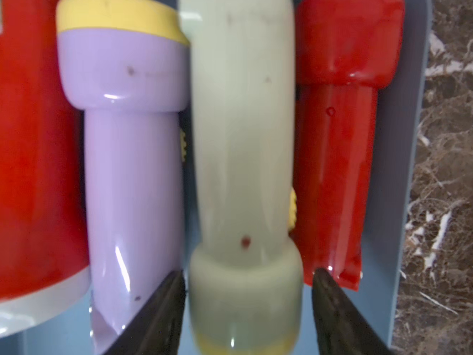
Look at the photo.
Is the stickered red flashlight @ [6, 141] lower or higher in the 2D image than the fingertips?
Higher
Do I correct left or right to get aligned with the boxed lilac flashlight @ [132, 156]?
Left
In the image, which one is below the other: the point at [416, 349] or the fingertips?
The point at [416, 349]
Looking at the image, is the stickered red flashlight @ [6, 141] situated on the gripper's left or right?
Left
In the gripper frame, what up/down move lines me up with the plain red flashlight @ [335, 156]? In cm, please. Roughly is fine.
Up 4 cm
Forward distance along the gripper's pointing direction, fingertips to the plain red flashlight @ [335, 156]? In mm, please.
About 27 mm
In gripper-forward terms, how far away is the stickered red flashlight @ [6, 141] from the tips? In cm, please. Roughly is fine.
About 1 cm
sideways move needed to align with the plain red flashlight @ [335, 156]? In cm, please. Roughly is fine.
Right 4 cm
